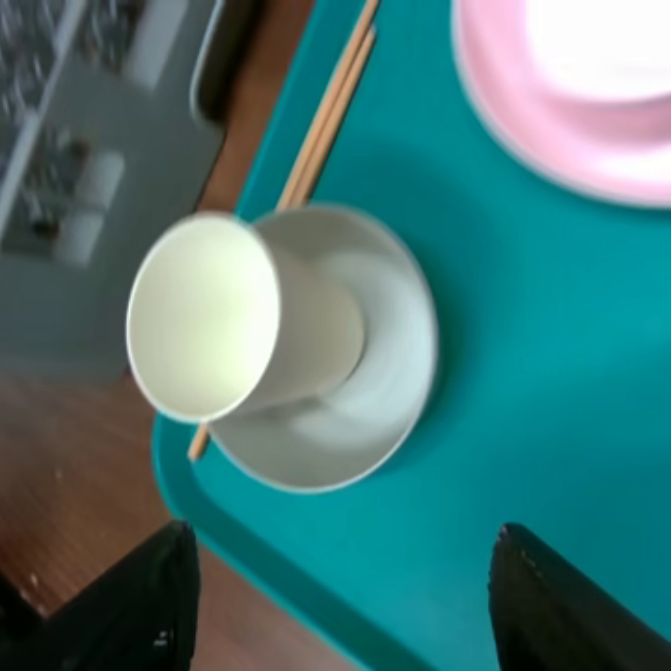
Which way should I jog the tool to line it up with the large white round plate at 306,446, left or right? It's left for the large white round plate at 306,446.
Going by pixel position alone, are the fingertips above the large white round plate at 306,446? No.
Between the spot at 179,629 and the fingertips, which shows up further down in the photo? The spot at 179,629 is further down in the photo.
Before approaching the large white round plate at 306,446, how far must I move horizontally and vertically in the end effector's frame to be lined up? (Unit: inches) The in-plane displacement from the gripper axis to the large white round plate at 306,446 amounts to 0.7 in to the left and 3.7 in down.
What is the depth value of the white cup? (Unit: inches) Depth: 8.5 in.
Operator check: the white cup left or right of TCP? That's left.
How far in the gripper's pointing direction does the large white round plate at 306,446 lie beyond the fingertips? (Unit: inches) Still 6.4 in.
